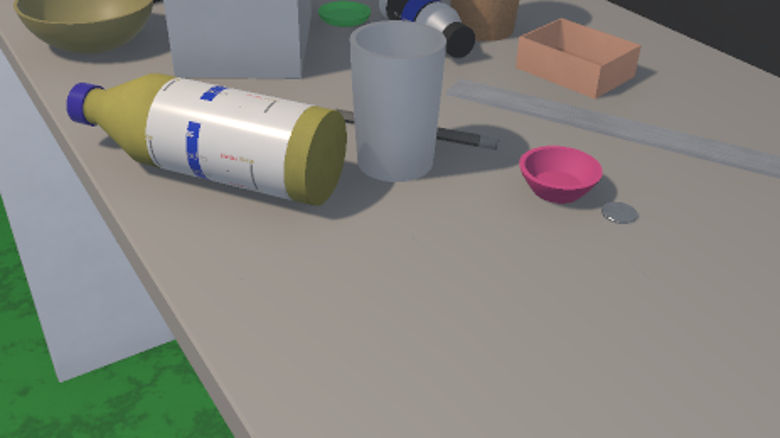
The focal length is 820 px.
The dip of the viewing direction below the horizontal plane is 35°.
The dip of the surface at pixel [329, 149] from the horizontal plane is 90°.
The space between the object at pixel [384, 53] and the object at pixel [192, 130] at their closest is 0.010 metres.
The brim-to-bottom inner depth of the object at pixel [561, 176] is 0.014 metres.
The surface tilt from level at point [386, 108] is 87°.
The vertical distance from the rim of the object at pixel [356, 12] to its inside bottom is 0.006 metres.
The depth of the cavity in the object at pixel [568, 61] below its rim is 0.029 metres.
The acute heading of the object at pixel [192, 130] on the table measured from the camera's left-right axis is 22°.
